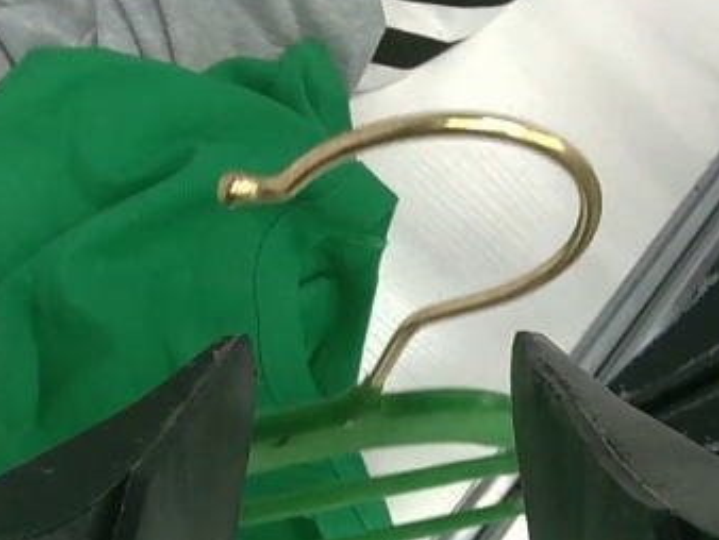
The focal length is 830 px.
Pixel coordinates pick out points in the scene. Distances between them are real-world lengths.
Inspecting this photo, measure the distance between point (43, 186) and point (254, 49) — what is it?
119mm

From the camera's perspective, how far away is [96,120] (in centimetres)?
34.2

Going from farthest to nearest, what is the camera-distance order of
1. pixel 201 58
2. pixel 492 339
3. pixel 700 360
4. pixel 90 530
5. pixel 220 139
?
pixel 492 339, pixel 201 58, pixel 220 139, pixel 700 360, pixel 90 530

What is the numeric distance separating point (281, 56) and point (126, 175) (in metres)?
0.11

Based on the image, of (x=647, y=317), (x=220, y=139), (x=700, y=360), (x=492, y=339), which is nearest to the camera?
(x=700, y=360)

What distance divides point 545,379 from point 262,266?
256mm

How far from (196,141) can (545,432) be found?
0.807ft

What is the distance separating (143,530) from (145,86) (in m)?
0.28

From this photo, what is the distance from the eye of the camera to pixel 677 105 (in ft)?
1.69

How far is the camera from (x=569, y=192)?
47.1 cm

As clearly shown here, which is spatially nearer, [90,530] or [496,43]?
[90,530]

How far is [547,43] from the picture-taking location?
0.49 metres

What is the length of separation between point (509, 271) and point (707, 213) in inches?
5.82

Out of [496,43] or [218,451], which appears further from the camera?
[496,43]

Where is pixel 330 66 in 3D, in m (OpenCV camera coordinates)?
(-0.014, -0.101, 0.413)

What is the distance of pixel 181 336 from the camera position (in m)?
0.34

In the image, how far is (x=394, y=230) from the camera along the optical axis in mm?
428

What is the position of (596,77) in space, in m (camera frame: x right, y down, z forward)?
(0.144, -0.117, 0.499)

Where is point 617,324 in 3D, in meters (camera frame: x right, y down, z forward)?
(0.144, 0.030, 0.461)

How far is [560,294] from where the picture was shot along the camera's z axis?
454mm

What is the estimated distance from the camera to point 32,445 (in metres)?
0.31

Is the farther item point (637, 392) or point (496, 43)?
point (496, 43)

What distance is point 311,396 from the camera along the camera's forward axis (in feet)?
1.21
